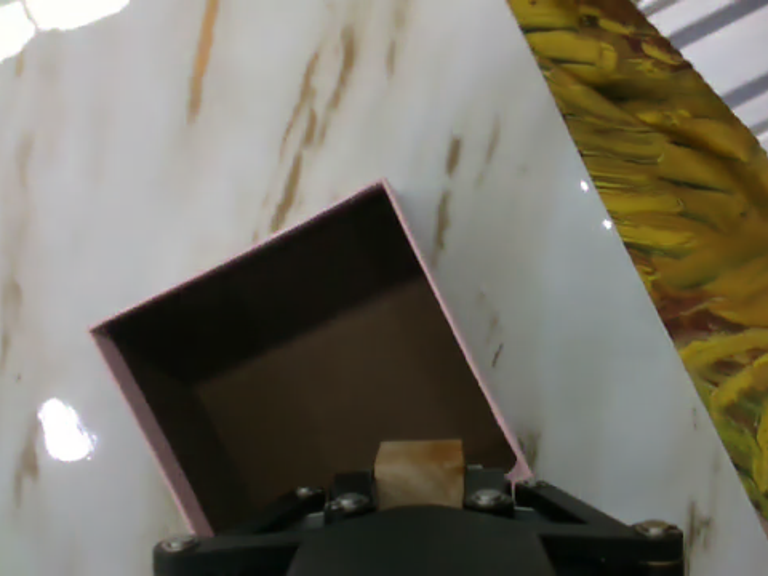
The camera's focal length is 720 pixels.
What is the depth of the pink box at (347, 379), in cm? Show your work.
Physical size ≈ 15.4 cm
Endpoints: (165, 471), (454, 326)
Size in pixels = √((454 - 165)² + (471 - 326)²) = 323 px
Distance from the camera = focal length · physical size / size in pixels = 720 · 15.4 / 323 = 34.3 cm
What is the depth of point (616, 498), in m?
0.38
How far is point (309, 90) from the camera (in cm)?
37.6
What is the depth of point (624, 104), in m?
0.37
